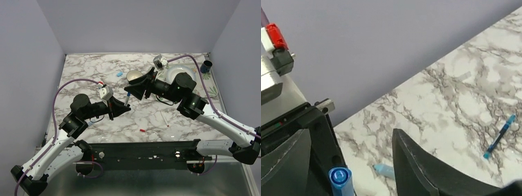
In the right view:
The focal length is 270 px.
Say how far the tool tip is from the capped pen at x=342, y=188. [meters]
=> 0.028 meters.
